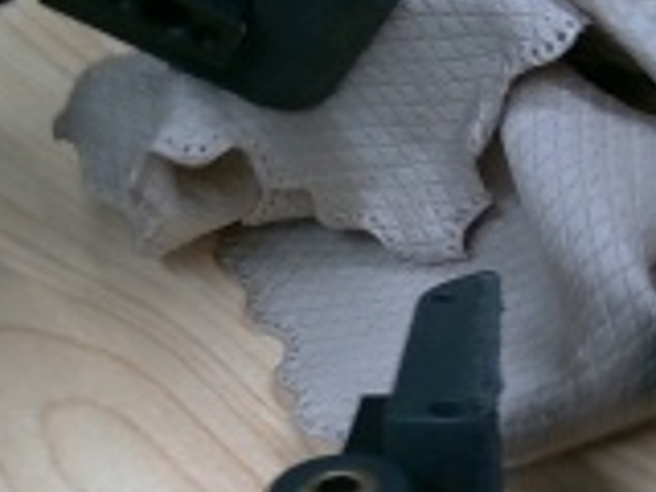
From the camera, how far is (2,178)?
186mm

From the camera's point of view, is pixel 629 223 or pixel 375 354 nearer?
pixel 629 223

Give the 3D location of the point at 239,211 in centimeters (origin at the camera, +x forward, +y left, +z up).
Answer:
(15.2, 1.3, 0.5)

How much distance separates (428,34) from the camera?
125 mm

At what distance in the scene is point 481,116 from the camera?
12.5cm

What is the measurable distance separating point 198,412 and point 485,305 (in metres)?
0.068

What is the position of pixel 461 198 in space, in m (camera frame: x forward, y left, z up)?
(0.128, -0.019, 0.007)

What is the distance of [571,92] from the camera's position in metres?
0.113

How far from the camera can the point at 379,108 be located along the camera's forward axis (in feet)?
0.437

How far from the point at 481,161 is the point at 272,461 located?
53 mm

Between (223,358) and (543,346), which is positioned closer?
(543,346)

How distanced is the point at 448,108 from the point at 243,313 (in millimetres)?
49

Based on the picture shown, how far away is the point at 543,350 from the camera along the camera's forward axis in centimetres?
10.1

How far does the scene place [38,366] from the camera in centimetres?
15.4

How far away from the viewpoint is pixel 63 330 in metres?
0.158

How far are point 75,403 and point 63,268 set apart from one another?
29 mm

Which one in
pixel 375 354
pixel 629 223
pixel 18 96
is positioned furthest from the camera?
pixel 18 96

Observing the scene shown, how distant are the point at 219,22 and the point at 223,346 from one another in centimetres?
5.1

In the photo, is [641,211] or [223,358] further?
[223,358]

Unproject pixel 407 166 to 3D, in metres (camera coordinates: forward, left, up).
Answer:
(0.135, -0.012, 0.012)

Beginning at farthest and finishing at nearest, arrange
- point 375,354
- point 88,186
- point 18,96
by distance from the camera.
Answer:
point 18,96 > point 88,186 > point 375,354

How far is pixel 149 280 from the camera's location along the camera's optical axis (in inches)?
6.30

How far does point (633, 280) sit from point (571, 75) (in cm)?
3.7
